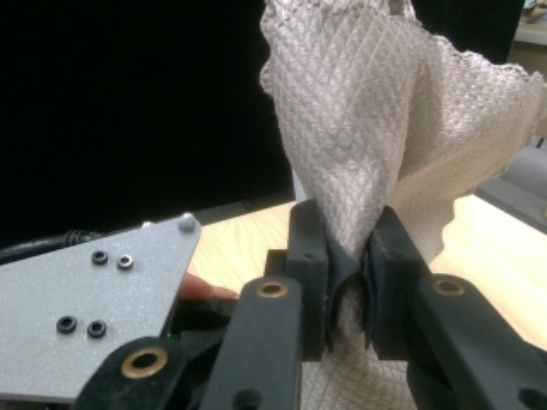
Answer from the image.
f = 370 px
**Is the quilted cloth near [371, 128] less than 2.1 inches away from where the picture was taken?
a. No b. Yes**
a

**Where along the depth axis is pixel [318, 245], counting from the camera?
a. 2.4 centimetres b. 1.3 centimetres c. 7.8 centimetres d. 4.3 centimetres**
c

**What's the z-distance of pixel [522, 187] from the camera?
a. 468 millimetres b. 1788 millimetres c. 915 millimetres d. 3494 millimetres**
b

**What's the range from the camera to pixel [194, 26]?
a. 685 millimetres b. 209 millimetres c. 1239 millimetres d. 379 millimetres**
a

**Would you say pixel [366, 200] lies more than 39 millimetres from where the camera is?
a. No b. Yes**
b

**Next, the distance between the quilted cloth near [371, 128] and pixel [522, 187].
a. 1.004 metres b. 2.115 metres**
b

